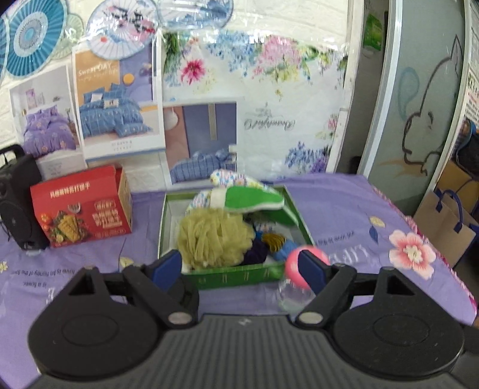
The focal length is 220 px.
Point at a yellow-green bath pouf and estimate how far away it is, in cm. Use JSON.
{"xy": [214, 236], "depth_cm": 31.9}
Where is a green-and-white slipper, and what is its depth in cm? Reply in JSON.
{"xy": [251, 199], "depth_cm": 39.1}
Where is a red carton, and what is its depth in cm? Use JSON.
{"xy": [82, 209], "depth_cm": 37.5}
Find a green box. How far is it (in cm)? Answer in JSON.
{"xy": [236, 277], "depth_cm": 35.8}
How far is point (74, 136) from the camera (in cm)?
38.9
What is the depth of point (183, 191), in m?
0.58
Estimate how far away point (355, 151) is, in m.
1.74
